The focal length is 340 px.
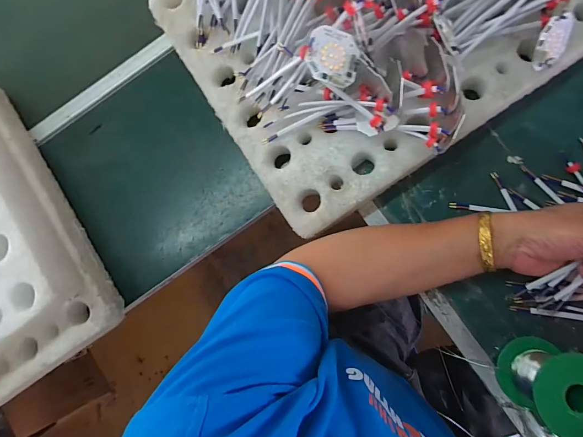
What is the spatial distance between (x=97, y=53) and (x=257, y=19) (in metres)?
0.352

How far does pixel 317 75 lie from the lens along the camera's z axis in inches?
11.45

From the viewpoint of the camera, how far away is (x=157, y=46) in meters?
0.443

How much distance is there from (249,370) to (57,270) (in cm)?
28.0

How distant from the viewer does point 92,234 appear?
442 millimetres

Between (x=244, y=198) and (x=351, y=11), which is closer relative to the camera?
(x=351, y=11)

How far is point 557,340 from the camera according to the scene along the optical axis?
1.077 feet

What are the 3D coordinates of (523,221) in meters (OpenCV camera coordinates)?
(0.203, 0.003, 0.280)

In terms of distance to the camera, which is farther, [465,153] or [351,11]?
[465,153]

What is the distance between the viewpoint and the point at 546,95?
34.5cm

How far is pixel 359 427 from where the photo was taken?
215mm

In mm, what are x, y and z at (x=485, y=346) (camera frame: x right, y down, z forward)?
(201, 133, 339)

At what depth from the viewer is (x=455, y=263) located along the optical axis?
309 mm

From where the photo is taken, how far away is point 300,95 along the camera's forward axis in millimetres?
381

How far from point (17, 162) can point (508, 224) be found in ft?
1.767

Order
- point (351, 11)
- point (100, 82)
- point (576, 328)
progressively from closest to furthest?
point (351, 11)
point (576, 328)
point (100, 82)

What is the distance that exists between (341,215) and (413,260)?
0.273 ft

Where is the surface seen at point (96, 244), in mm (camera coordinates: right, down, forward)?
(-240, 32, 440)

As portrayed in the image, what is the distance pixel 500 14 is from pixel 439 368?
48.7cm

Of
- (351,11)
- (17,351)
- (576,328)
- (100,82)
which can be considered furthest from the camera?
(100,82)

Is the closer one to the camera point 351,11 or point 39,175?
point 351,11

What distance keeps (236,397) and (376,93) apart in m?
0.286

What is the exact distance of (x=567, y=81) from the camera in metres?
0.342
